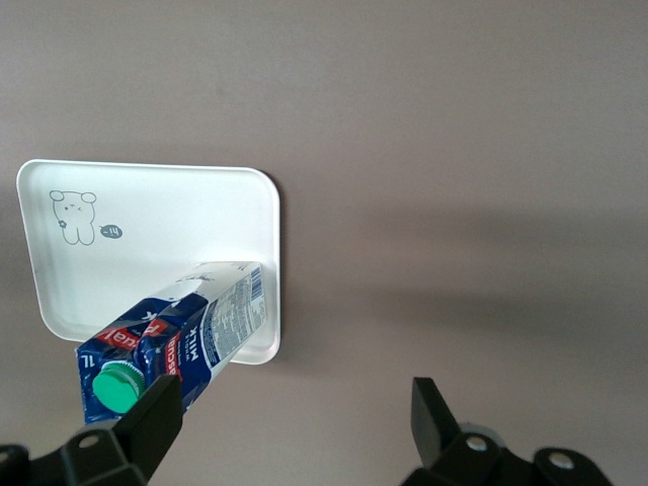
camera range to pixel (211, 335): 33.4 centimeters
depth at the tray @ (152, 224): 43.5 centimeters
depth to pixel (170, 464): 52.0 centimeters
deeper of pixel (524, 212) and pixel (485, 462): pixel (524, 212)
